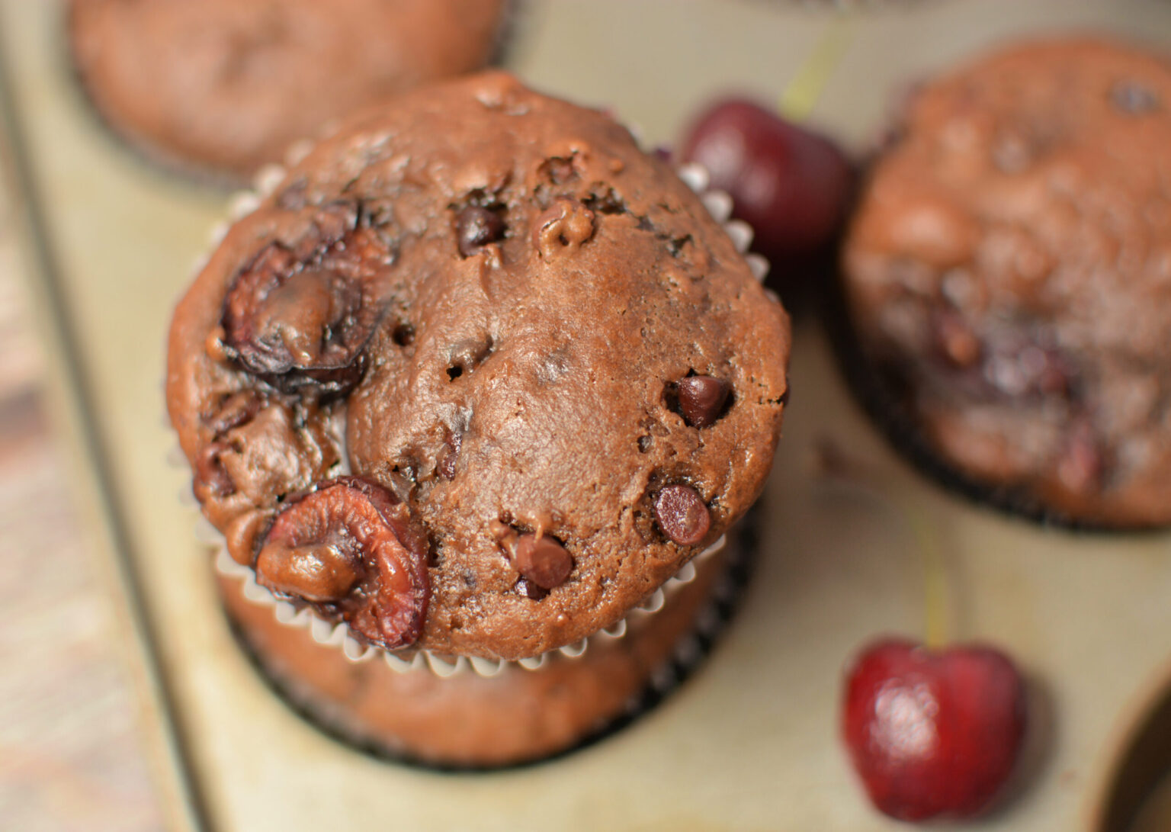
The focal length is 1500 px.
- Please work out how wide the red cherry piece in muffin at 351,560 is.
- Around 1.9 cm across.
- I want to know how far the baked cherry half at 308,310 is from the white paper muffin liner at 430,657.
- I'd say 4.1 cm.
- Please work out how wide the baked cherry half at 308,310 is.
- 2.1 cm wide.
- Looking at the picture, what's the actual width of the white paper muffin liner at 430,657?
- roughly 7.1 cm
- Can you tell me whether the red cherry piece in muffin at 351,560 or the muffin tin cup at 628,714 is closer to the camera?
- The red cherry piece in muffin is in front.
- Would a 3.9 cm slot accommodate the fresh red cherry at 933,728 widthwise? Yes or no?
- yes
